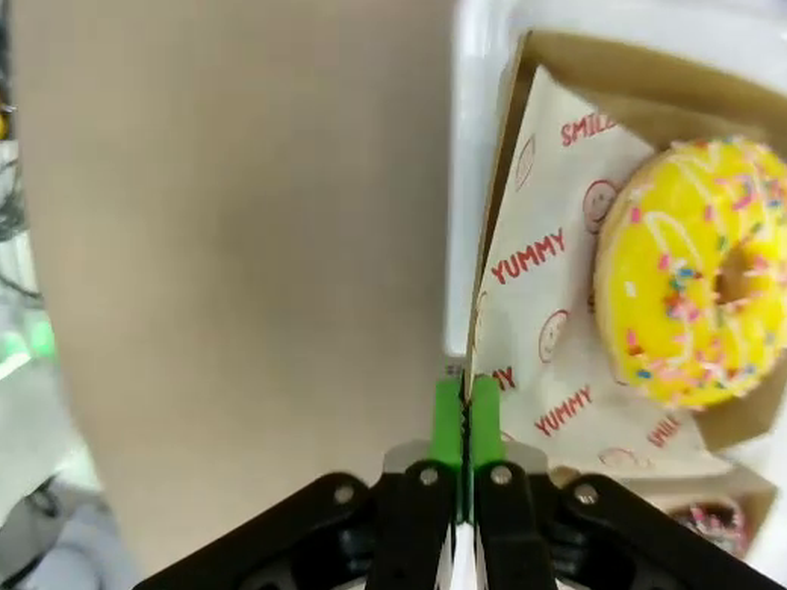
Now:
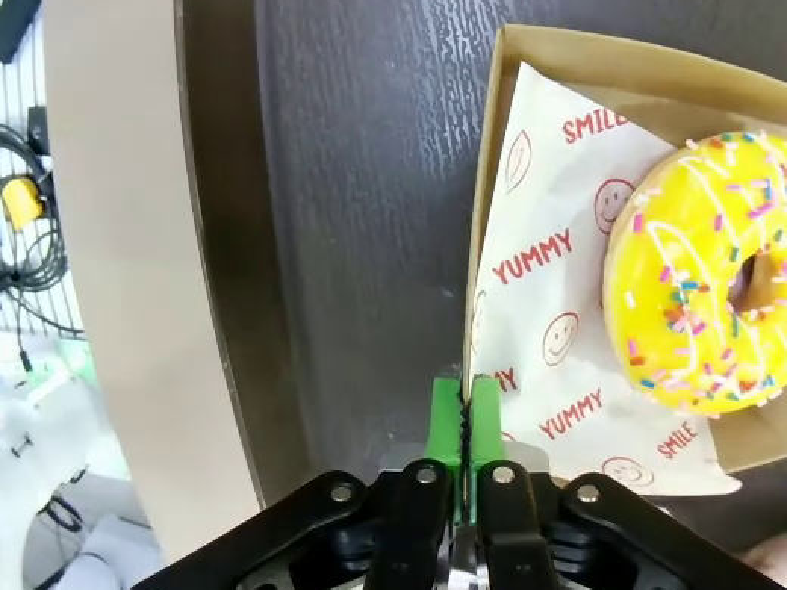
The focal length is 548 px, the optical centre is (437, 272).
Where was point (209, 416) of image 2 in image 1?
[233, 440]
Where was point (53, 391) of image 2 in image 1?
[8, 376]
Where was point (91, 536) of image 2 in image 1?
[69, 524]
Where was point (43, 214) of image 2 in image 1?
[8, 133]
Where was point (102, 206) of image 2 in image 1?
[81, 87]
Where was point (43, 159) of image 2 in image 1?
[8, 58]
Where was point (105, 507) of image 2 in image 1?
[82, 496]
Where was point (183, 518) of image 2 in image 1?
hidden
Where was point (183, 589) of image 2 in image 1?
on the gripper
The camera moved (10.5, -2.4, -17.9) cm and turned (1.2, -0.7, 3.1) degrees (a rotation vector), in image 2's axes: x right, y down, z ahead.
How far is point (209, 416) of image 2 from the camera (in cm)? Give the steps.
In image 1: (233, 440)
Lens distortion: too large to triangulate
Estimated depth ≈ 48.5 cm
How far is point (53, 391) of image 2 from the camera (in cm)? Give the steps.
In image 1: (8, 376)
Lens distortion: too large to triangulate
Estimated depth ≈ 59.9 cm
